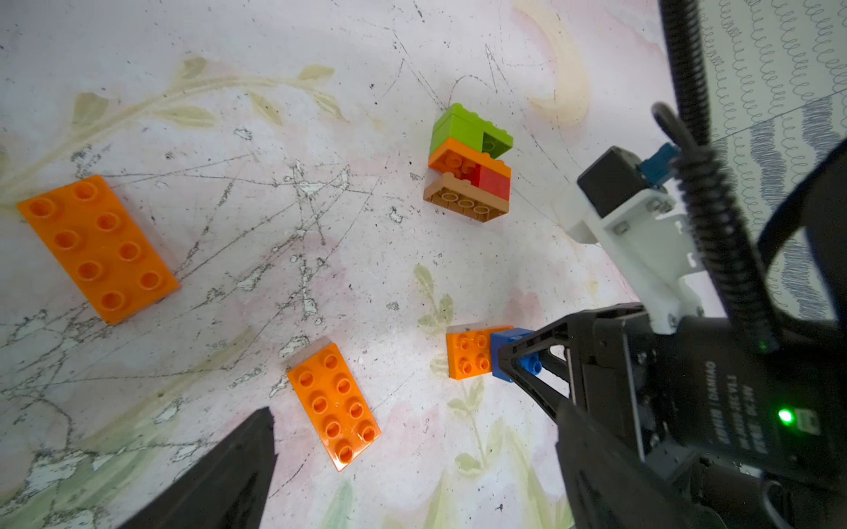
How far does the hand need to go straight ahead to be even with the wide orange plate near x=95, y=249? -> The wide orange plate near x=95, y=249: 68 millimeters.
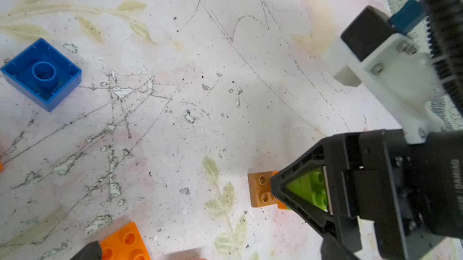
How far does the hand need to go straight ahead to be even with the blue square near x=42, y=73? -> The blue square near x=42, y=73: 93 millimeters.
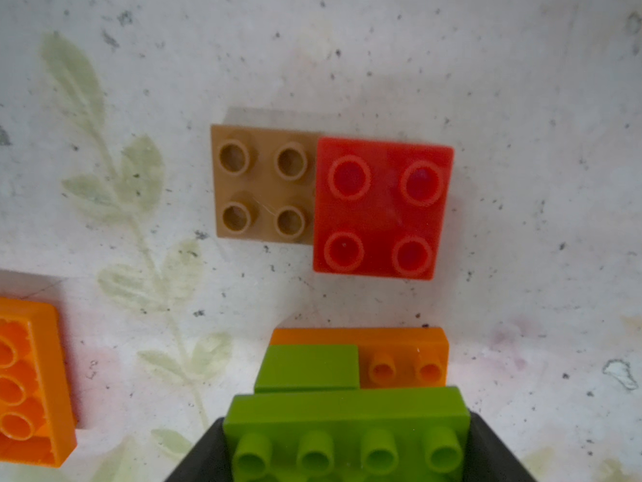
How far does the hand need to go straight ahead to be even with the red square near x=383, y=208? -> The red square near x=383, y=208: 9 millimeters.
